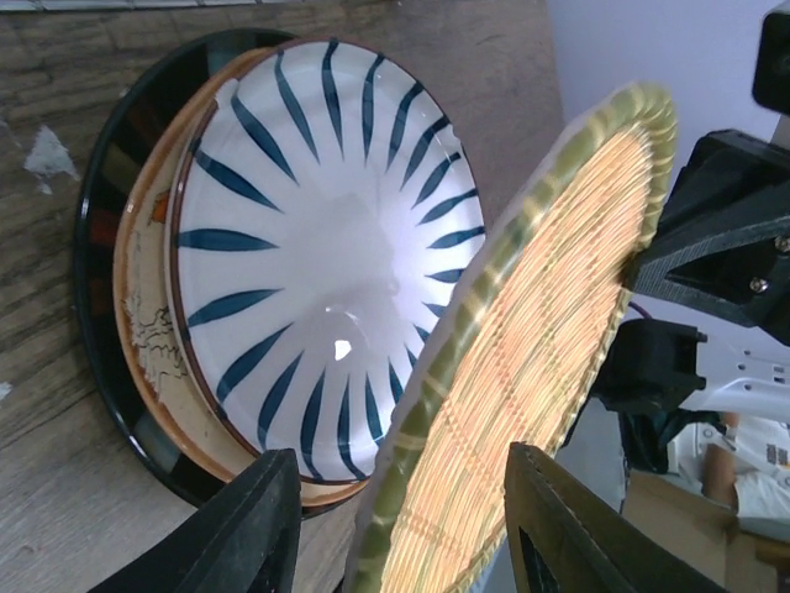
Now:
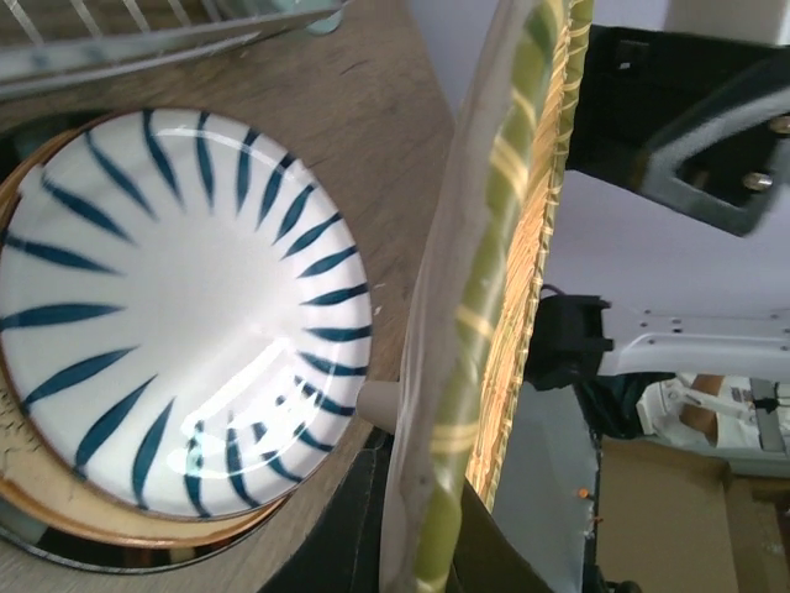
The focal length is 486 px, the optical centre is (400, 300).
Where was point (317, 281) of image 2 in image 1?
[444, 255]
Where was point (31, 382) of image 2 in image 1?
[192, 305]
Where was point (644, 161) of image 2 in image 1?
moved
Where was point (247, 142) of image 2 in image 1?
[409, 97]
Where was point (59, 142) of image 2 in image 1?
[255, 59]
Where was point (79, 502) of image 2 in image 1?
[212, 439]
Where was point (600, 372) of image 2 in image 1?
[681, 406]
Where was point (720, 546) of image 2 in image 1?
out of view
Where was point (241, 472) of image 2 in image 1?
[348, 443]
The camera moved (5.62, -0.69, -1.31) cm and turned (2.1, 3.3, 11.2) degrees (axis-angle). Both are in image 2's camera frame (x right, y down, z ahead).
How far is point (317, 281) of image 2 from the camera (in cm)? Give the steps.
In image 1: (444, 255)
Lens distortion: small
Corrected for the turn = (444, 255) rotated by (-2.1, -3.3, -11.2) degrees = (408, 268)
Shift in x = 408 - 317 = 91 px
Pixels from centre = 408 - 400 = 8 px
Depth = (focal length · move right - pixels from centre · move ahead) / shift = (486 · 5.62 - 8 · (-1.31)) / 91 = (2731.32 - (-10.48)) / 91 = 2741.8 / 91 = 30.1 cm
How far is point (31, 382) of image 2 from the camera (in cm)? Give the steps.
In image 1: (192, 305)
Lens distortion: small
Corrected for the turn = (192, 305) rotated by (-2.1, -3.3, -11.2) degrees = (164, 367)
Shift in x = 164 - 31 = 133 px
Pixels from centre = 164 - 400 = -236 px
Depth = (focal length · move right - pixels from centre · move ahead) / shift = (486 · 5.62 - (-236) · (-1.31)) / 133 = (2731.32 - 309.16) / 133 = 2422.16 / 133 = 18.2 cm
